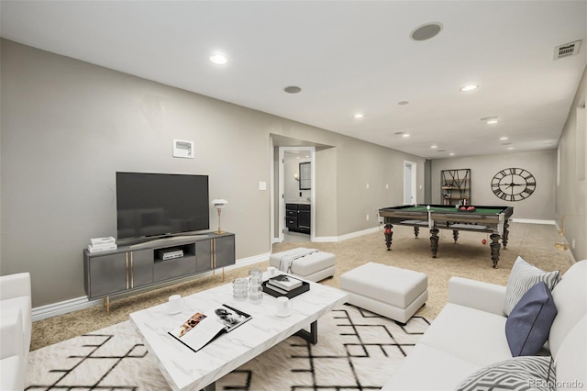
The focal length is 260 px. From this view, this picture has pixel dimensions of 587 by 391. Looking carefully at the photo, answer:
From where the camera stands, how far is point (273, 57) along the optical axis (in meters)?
2.62

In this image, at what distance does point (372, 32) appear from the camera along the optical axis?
2229 mm

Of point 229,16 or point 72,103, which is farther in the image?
point 72,103

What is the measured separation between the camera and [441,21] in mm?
2084

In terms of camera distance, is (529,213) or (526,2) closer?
(526,2)

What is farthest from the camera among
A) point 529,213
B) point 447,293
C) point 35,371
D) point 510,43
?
point 529,213

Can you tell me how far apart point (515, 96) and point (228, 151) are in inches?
166

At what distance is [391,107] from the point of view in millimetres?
4184

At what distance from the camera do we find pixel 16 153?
236 cm

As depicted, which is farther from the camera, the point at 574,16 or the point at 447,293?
the point at 447,293

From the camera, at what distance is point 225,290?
2.14 m

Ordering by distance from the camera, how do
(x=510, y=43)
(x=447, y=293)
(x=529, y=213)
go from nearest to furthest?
1. (x=510, y=43)
2. (x=447, y=293)
3. (x=529, y=213)

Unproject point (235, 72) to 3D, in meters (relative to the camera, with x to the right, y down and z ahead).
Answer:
(-0.66, -1.39, 2.92)

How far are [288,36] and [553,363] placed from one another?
257 centimetres

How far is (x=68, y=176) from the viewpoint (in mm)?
2607

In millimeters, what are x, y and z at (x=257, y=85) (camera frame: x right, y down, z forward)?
(-461, -1396, 3299)

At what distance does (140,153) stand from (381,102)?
11.1 ft

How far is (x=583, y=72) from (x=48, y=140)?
18.8ft

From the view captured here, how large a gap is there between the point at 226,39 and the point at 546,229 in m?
9.43

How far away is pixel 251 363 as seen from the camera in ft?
5.87

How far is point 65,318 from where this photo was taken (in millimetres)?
2486

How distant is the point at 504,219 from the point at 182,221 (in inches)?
194

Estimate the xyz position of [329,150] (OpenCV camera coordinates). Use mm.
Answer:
(836, -1026, 5977)
